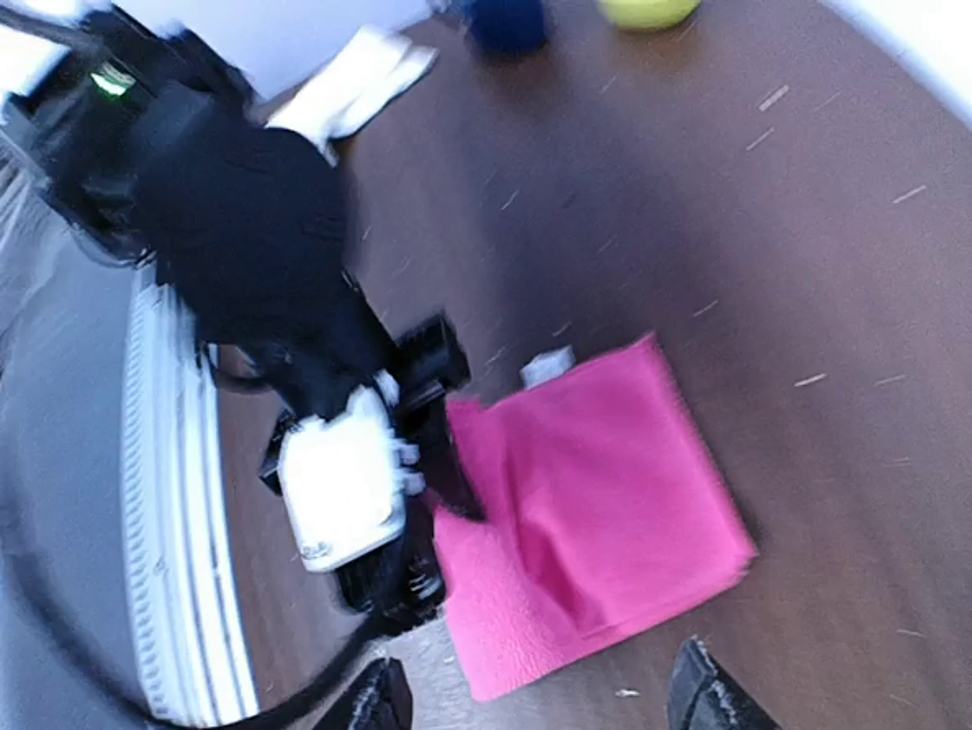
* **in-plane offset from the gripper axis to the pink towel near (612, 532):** Right: 4 cm, down: 11 cm
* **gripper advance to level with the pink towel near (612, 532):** 19 cm
